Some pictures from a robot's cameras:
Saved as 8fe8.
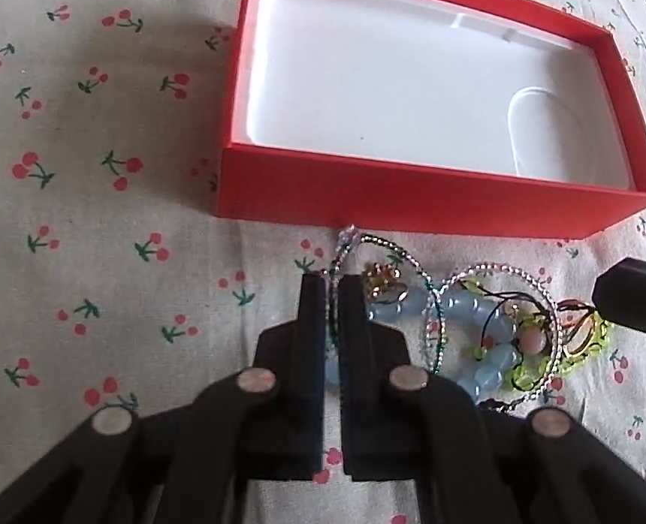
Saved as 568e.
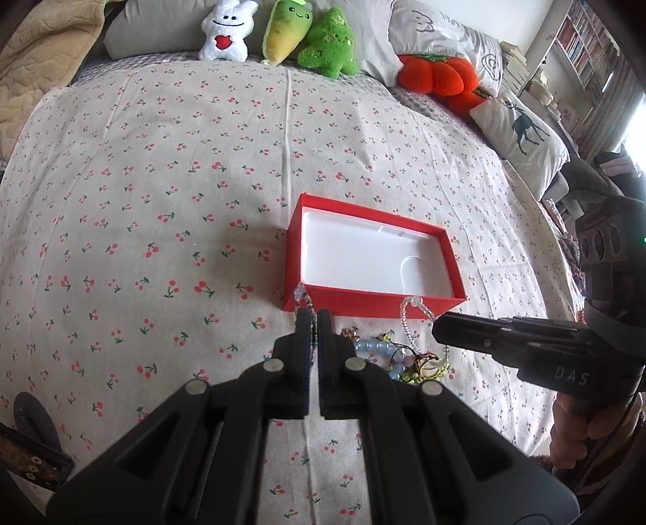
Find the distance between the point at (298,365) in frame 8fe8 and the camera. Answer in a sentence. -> Looking through the camera, the point at (298,365) in frame 8fe8 is about 8.9 centimeters away.
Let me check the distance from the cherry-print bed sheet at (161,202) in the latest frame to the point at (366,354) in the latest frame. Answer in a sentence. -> The straight-line distance between the cherry-print bed sheet at (161,202) in the latest frame and the point at (366,354) in the latest frame is 26.0 centimeters.
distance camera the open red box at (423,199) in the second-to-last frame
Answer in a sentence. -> The camera sees the open red box at (423,199) in the second-to-last frame at a depth of 15.0 centimeters.
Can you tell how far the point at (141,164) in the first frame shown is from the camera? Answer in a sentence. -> The point at (141,164) in the first frame shown sits 15.7 centimeters from the camera.
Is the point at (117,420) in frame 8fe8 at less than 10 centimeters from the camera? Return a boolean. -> True
